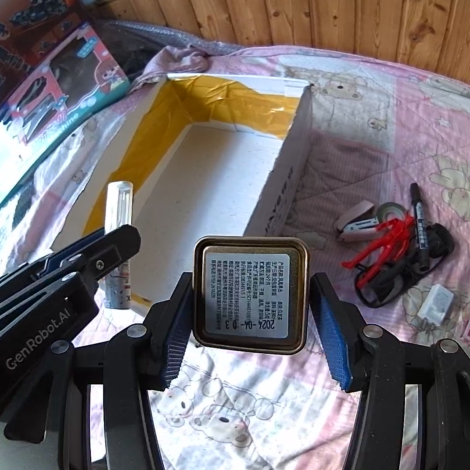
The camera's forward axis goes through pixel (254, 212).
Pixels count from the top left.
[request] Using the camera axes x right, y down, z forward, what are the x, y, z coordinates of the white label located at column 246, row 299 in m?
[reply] (-0.002, 0.035, 0.101)
